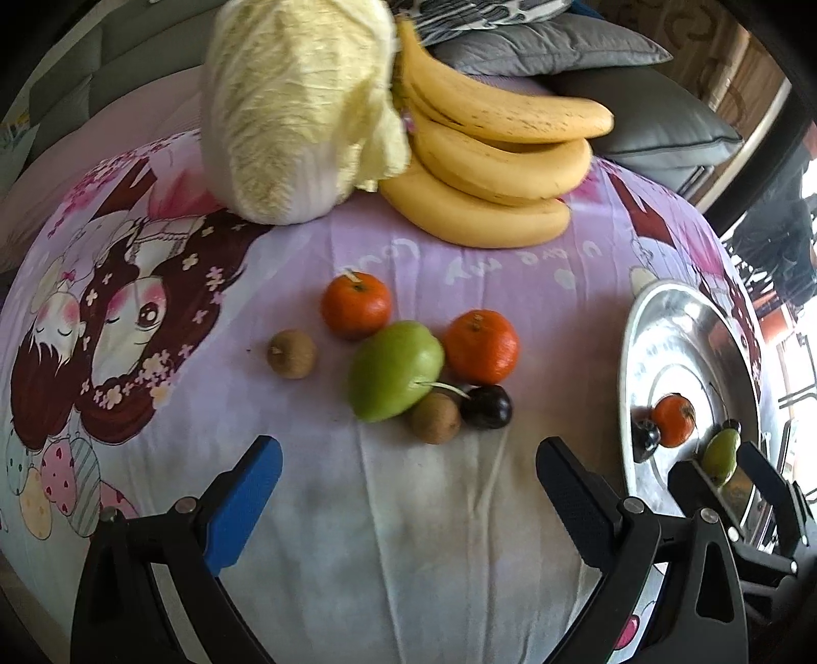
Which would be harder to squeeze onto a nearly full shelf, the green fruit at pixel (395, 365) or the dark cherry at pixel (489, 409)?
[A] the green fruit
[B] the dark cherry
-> A
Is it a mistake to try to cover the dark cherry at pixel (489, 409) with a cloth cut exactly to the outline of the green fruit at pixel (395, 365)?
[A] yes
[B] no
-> B
